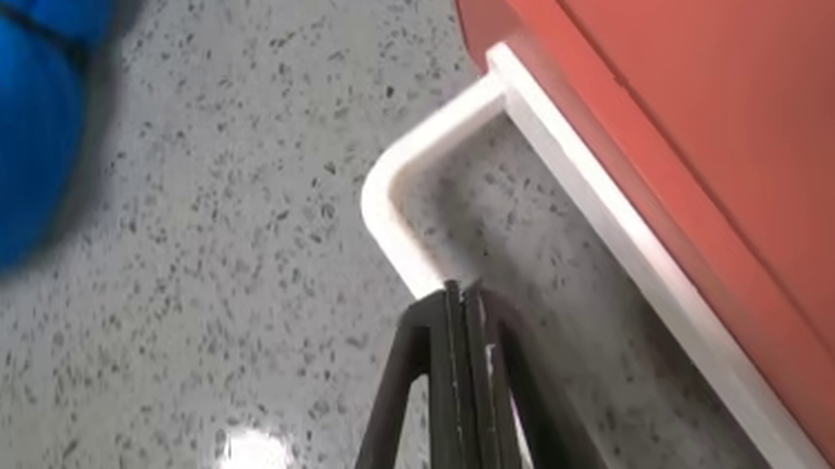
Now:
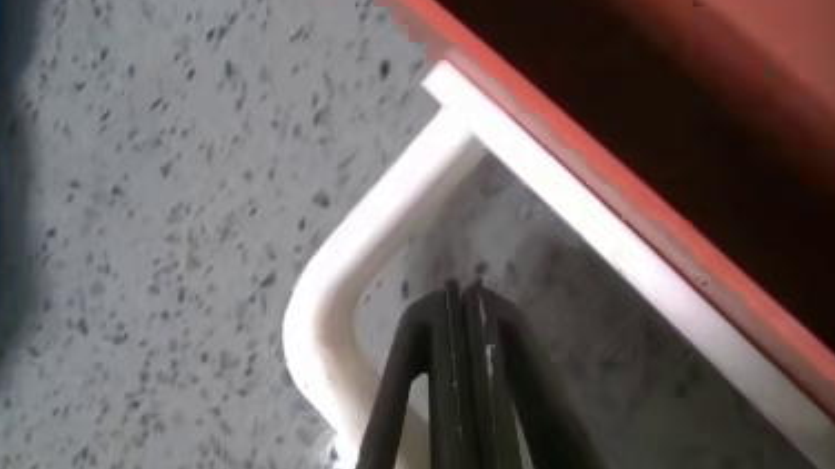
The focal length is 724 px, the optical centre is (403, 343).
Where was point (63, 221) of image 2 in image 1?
[133, 148]
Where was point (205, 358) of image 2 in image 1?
[224, 262]
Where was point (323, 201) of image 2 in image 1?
[331, 169]
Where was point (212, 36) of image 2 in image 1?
[273, 44]
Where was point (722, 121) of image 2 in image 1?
hidden
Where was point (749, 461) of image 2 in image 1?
[575, 378]
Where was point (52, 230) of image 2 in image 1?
[121, 153]
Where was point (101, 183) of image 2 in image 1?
[169, 127]
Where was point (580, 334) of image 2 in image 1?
[486, 284]
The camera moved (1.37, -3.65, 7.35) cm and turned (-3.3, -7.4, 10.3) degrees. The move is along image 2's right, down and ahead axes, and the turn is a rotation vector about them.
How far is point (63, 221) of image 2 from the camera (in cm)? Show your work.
Same point in image 1: (133, 148)
Lens distortion: small
Corrected for the turn = (133, 148) rotated by (3.3, 7.4, -10.3) degrees = (199, 154)
Parallax in x = 199 − 63 = 136 px
Pixels from centre = 199 − 403 = -204 px
Depth = (focal length × move right − pixels from centre × move ahead) ÷ parallax = (724 × 1.37 − (-204) × 7.35) ÷ 136 = (991.88 − (-1499.4)) ÷ 136 = 2491.28 ÷ 136 = 18.3 cm
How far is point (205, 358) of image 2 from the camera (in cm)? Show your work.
Same point in image 1: (224, 262)
Lens distortion: small
Corrected for the turn = (224, 262) rotated by (3.3, 7.4, -10.3) degrees = (304, 247)
Parallax in y = 247 − 358 = -111 px
Pixels from centre = 247 − 343 = -96 px
Depth = (focal length × move down − pixels from centre × move ahead) ÷ parallax = (724 × (-3.65) − (-96) × 7.35) ÷ (-111) = (-2642.6 − (-705.6)) ÷ (-111) = -1937 ÷ (-111) = 17.5 cm
